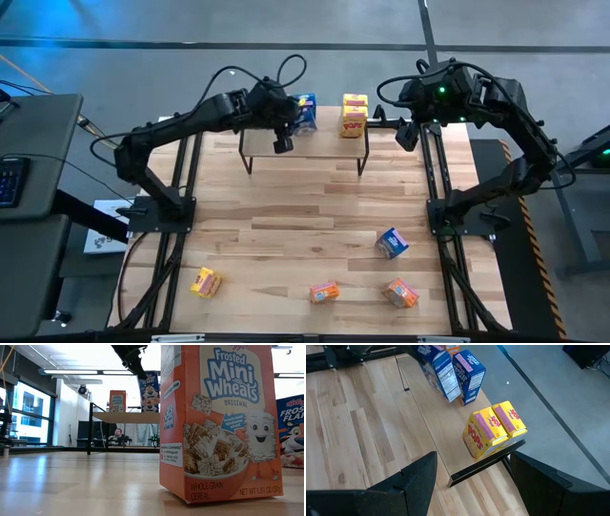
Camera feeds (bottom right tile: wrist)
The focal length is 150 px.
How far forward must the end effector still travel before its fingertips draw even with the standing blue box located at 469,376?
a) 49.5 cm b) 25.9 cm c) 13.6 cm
b

